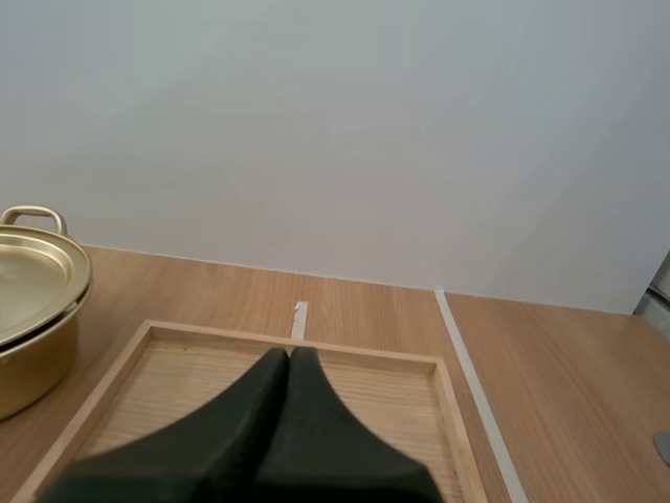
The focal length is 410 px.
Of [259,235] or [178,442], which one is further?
[259,235]

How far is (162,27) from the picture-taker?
0.37 m

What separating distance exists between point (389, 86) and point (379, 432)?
31.1cm

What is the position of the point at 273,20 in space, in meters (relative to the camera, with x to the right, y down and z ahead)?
(-0.058, -0.215, 0.368)

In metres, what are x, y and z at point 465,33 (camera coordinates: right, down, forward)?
(0.118, -0.206, 0.371)

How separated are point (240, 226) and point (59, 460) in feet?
0.94

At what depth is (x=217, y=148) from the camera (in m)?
0.43

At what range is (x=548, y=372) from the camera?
0.40 metres

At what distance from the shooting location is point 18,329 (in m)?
0.24

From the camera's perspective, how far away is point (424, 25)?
0.37 m

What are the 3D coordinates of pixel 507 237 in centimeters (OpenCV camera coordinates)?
(19.7, -2.1, 47.1)

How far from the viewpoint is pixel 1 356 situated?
23.5cm

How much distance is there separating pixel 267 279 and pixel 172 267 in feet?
0.36

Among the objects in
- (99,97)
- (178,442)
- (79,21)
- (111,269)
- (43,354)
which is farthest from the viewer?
(111,269)

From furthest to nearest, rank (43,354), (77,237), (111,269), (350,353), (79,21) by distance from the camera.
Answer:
(77,237) > (111,269) > (79,21) > (350,353) > (43,354)

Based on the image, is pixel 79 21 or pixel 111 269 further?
pixel 111 269

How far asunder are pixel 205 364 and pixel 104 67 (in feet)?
0.99

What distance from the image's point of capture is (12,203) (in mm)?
460

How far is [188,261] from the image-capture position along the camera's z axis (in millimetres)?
486

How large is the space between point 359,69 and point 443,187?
0.15 meters

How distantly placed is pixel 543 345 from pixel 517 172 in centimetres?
18.8

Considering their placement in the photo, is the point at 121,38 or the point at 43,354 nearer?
the point at 43,354

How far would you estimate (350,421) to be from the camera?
3.00 inches
